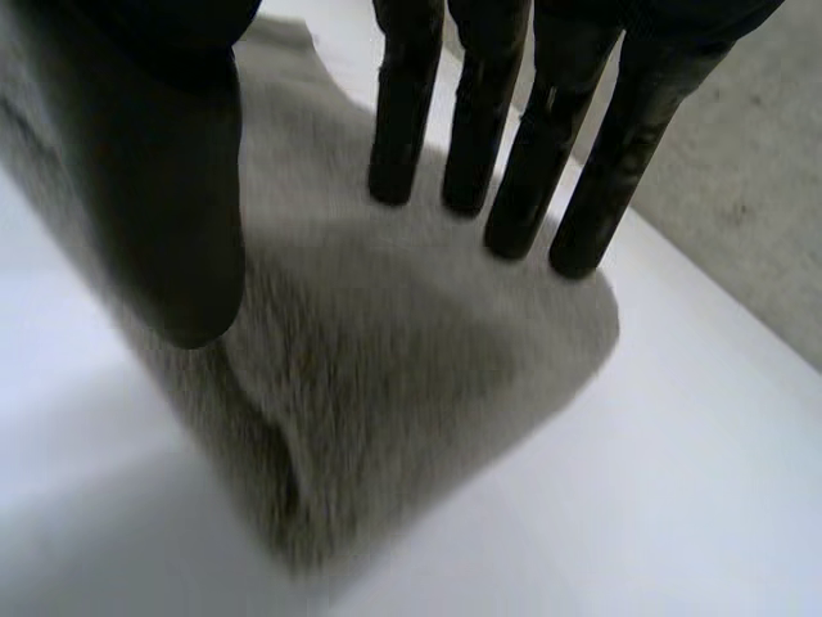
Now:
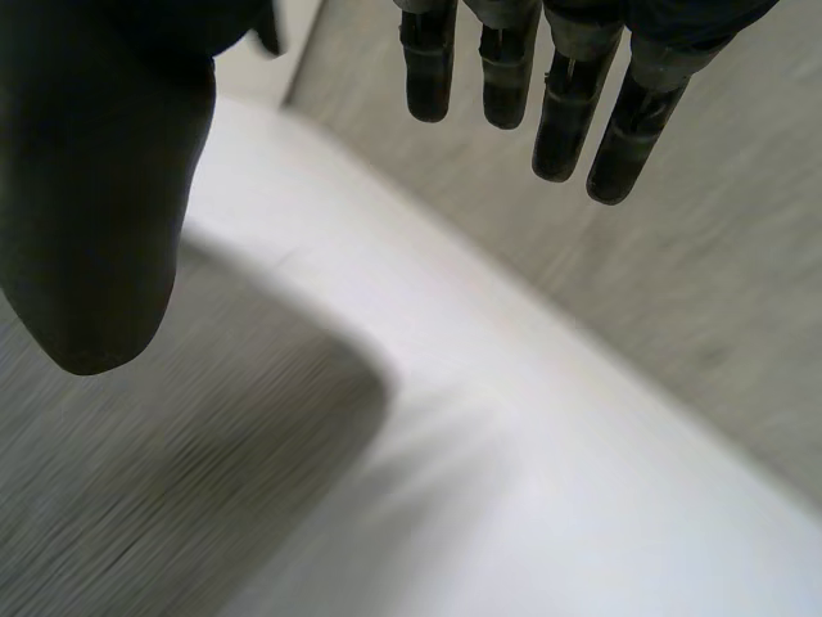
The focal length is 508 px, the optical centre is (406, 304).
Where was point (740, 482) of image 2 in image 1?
[750, 329]
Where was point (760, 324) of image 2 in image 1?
[801, 179]
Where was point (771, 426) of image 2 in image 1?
[791, 282]
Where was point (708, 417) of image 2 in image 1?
[730, 273]
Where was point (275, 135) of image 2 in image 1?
out of view
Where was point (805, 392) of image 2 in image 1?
out of view
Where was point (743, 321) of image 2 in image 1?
[782, 177]
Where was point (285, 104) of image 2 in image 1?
out of view
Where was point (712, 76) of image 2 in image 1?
out of view
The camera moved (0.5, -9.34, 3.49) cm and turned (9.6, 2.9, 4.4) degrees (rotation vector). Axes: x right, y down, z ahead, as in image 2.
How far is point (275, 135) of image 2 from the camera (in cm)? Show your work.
Match in image 1: out of view, so can't triangulate
Depth by eye ~ 78.6 cm
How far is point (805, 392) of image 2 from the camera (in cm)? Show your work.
Match in image 1: out of view, so can't triangulate
Depth by eye ~ 52.2 cm
